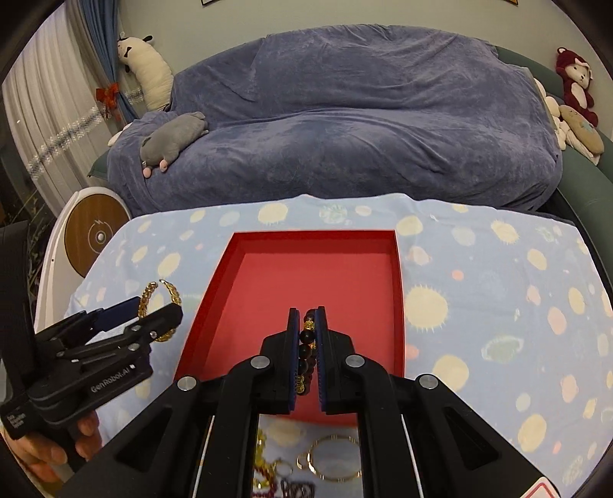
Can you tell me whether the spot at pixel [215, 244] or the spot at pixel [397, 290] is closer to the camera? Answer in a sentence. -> Looking at the spot at pixel [215, 244] and the spot at pixel [397, 290], the camera sits closer to the spot at pixel [397, 290].
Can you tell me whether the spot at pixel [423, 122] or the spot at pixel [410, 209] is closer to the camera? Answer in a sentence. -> Looking at the spot at pixel [423, 122] and the spot at pixel [410, 209], the camera sits closer to the spot at pixel [410, 209].
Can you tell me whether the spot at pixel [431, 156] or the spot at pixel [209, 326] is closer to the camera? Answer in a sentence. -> Looking at the spot at pixel [431, 156] and the spot at pixel [209, 326], the camera sits closer to the spot at pixel [209, 326].
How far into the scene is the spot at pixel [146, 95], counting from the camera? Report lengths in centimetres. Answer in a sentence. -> The distance from the camera to the spot at pixel [146, 95] comes out to 115.9 centimeters.
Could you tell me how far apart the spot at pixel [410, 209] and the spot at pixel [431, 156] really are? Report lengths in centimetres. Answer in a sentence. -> Taking depth into account, the spot at pixel [410, 209] and the spot at pixel [431, 156] are 47.7 centimeters apart.
